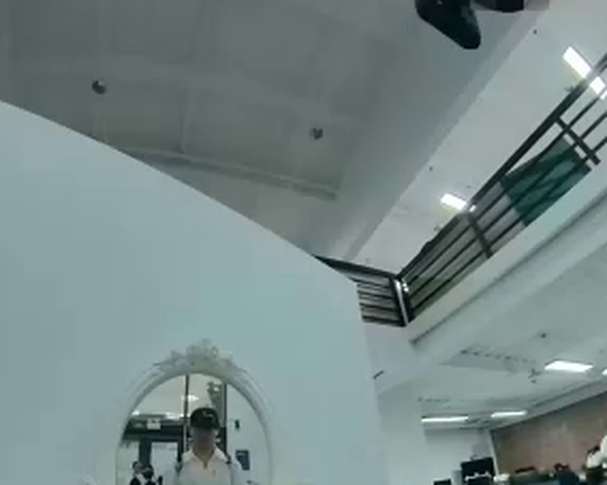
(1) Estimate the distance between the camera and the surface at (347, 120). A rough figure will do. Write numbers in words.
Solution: Five hundred sixteen centimetres.
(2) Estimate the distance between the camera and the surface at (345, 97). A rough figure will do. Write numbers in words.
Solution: Four hundred ninety centimetres.
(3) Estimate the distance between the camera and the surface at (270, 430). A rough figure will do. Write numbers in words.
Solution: Eighty-seven centimetres.
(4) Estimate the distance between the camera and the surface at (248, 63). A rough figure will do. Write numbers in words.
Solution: Four hundred fifty-four centimetres.
